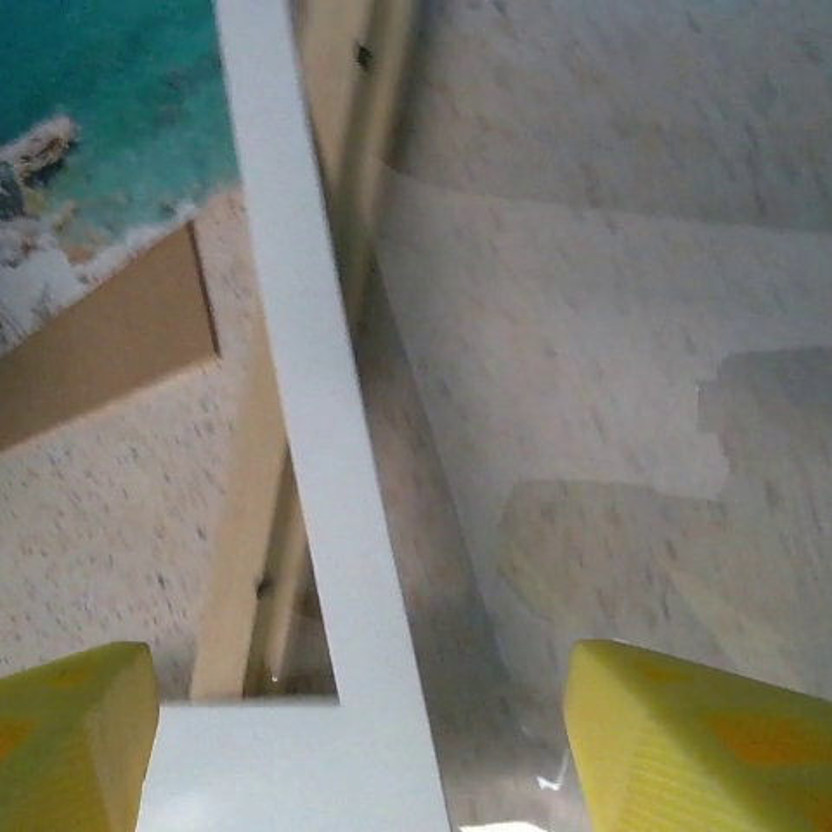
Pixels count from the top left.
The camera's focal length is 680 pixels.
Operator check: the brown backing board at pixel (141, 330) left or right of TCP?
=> Left for the brown backing board at pixel (141, 330).
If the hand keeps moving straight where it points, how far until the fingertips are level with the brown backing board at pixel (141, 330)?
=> 6.1 inches forward.
